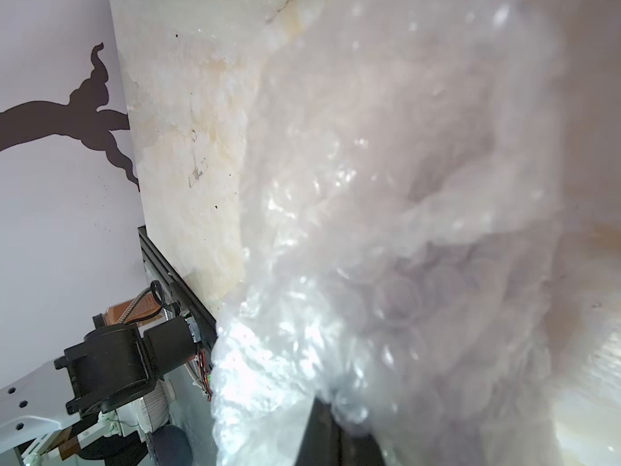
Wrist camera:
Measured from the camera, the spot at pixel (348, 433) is 0.07 m away.
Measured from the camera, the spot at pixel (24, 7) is 0.48 m away.
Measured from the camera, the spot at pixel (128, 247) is 0.68 m away.
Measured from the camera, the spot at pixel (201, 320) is 0.45 m away.
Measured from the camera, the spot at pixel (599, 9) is 0.08 m away.
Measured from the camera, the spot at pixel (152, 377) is 0.41 m away.
